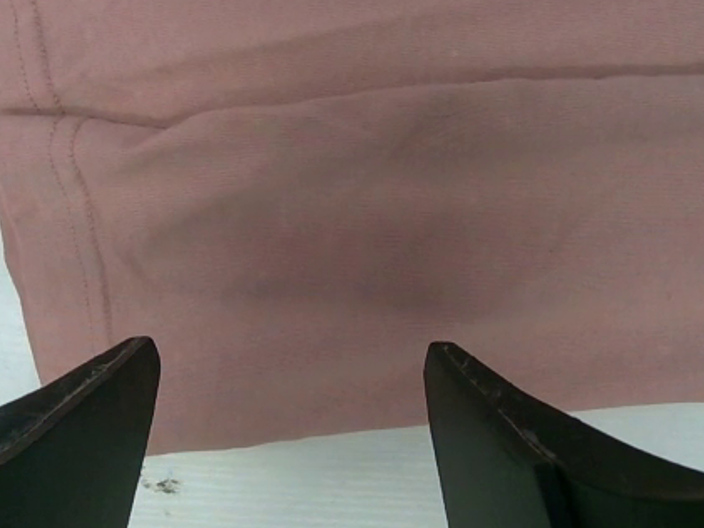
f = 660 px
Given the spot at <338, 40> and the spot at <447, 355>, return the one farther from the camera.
The spot at <338, 40>
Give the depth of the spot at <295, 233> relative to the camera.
0.203 meters
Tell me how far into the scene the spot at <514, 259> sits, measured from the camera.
0.207 meters
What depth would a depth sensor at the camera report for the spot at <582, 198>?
0.202 meters
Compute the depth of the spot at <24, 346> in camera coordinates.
0.215 meters
